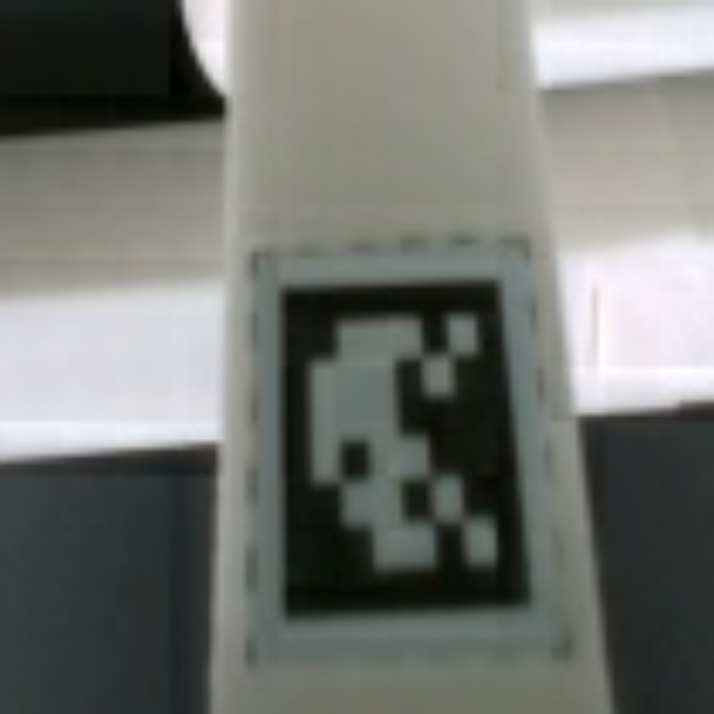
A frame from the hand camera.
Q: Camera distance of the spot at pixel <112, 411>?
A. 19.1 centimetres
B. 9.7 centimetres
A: A
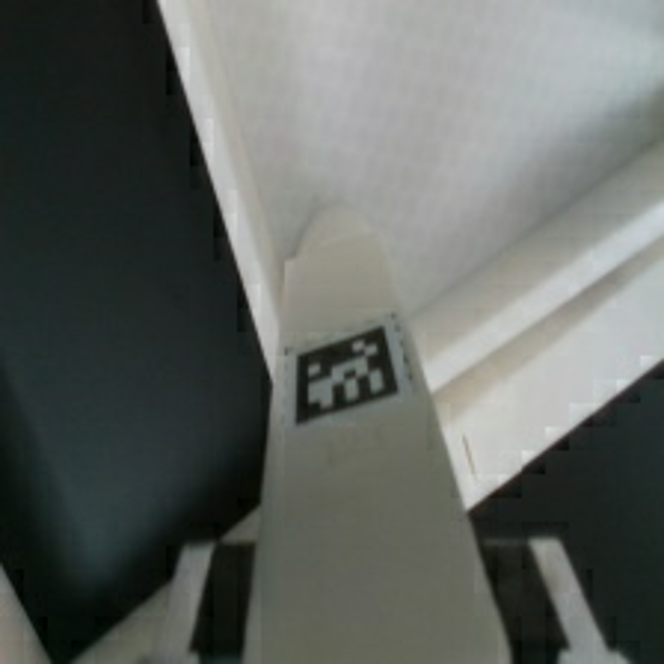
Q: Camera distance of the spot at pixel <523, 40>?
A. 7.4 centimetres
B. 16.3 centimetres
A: B
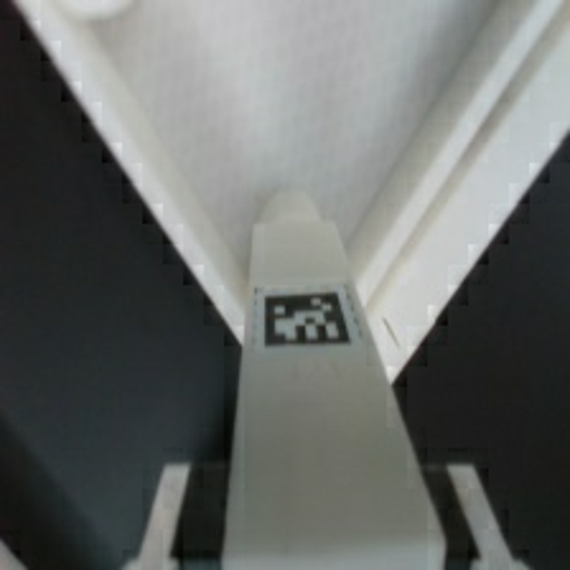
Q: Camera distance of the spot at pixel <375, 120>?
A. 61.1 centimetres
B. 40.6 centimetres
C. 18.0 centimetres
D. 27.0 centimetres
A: C
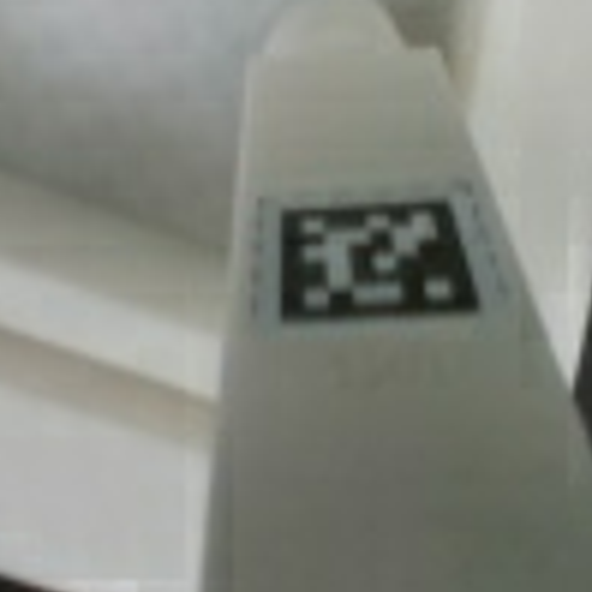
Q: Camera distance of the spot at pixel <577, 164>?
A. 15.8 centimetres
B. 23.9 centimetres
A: A
